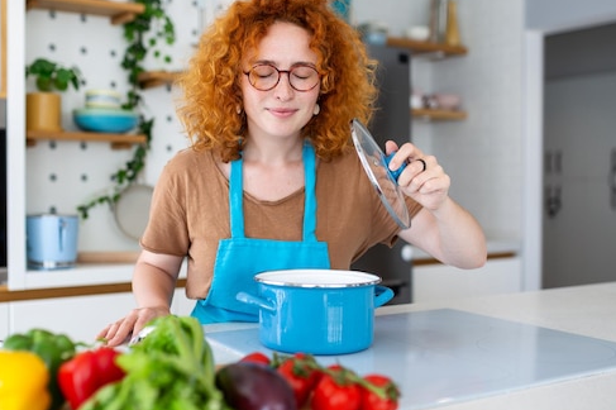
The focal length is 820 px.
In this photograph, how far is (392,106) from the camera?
4062mm

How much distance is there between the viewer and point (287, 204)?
1898 mm

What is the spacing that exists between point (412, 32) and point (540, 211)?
1.26 metres

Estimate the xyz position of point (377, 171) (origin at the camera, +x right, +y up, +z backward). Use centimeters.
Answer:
(12, 6, -145)

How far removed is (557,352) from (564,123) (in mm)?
5681

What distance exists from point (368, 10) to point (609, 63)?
9.10ft

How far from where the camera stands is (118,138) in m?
3.35

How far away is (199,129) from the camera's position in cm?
193

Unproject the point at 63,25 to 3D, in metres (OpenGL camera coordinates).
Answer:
(-1.04, 0.77, -3.45)

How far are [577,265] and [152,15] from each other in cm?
437

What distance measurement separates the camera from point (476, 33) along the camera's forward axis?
4.91m

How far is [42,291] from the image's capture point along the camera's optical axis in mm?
2996

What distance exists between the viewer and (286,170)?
1945mm

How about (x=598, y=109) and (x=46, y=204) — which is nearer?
(x=46, y=204)

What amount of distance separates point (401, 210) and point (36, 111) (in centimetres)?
209

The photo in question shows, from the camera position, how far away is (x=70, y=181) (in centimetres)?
348

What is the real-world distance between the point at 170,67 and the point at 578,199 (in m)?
4.08

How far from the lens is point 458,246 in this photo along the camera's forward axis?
1801 millimetres

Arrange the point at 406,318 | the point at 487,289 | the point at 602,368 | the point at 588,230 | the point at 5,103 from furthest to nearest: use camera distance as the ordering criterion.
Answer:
the point at 588,230
the point at 487,289
the point at 5,103
the point at 406,318
the point at 602,368

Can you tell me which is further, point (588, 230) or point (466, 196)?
point (588, 230)

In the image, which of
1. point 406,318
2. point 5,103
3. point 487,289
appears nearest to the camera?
point 406,318

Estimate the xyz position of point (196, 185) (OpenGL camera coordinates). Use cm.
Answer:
(-26, 5, -190)

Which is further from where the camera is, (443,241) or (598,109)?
(598,109)
